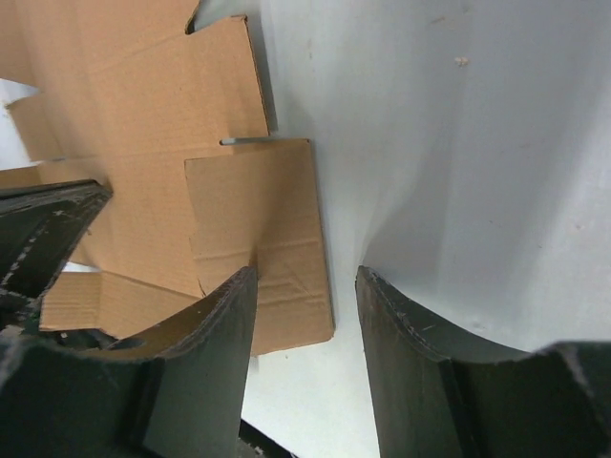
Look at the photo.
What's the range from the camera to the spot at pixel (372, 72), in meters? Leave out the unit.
0.124
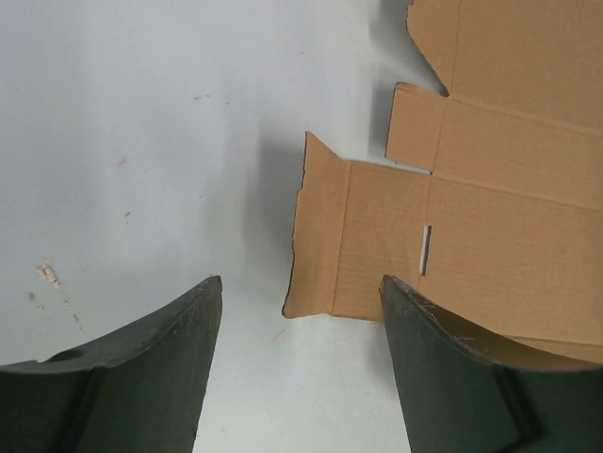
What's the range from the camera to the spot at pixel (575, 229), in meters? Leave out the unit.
0.242
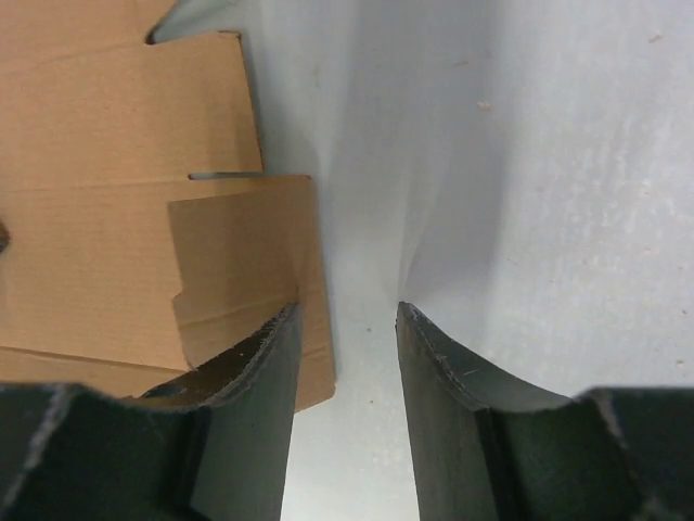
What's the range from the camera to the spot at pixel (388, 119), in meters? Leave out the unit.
0.133
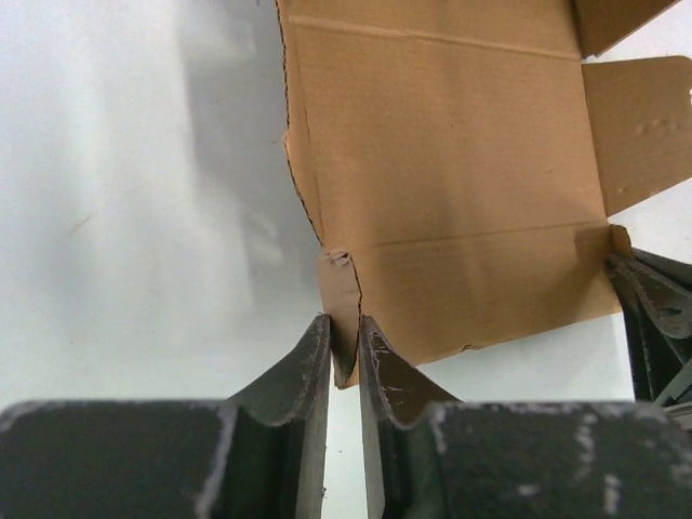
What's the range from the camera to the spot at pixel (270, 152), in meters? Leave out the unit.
0.182
